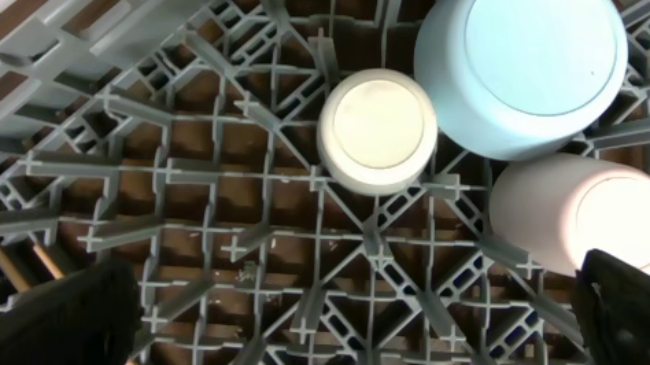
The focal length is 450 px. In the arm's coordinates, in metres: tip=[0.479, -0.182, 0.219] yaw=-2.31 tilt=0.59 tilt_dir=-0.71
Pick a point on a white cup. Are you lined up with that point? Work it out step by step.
White cup: at (576, 205)
Spot straight below the gripper: (356, 230)
Offset right in the picture ≈ 0.111 m
Offset up in the picture ≈ 0.018 m
Picture right, in the arm's axes = (cos(yaw), sin(yaw)) = (cos(-2.31), sin(-2.31)) = (-0.674, -0.739)
Picture up, in the arm's axes = (-sin(yaw), cos(yaw)) = (0.739, -0.674)
Move = offset right · picture right + offset up · picture up = 0.111 · (-0.674, -0.739) + 0.018 · (0.739, -0.674) = (-0.062, -0.094) m
Target = tip + move = (0.479, -0.182) + (-0.062, -0.094) = (0.417, -0.276) m
Length of the move = √((-0.062)² + (-0.094)²) = 0.113 m
Lined up (within 0.02 m)? 0.113 ≥ 0.02, so no
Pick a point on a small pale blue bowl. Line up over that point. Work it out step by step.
Small pale blue bowl: at (521, 40)
Spot straight below the gripper: (356, 230)
Offset right in the picture ≈ 0.088 m
Offset up in the picture ≈ 0.103 m
Picture right, in the arm's axes = (cos(yaw), sin(yaw)) = (cos(-2.31), sin(-2.31)) = (-0.674, -0.739)
Picture up, in the arm's axes = (-sin(yaw), cos(yaw)) = (0.739, -0.674)
Move = offset right · picture right + offset up · picture up = 0.088 · (-0.674, -0.739) + 0.103 · (0.739, -0.674) = (0.017, -0.134) m
Target = tip + move = (0.479, -0.182) + (0.017, -0.134) = (0.496, -0.316) m
Length of the move = √(0.017² + (-0.134)²) = 0.135 m
Lined up to begin with (within 0.02 m)? 0.135 ≥ 0.02, so no
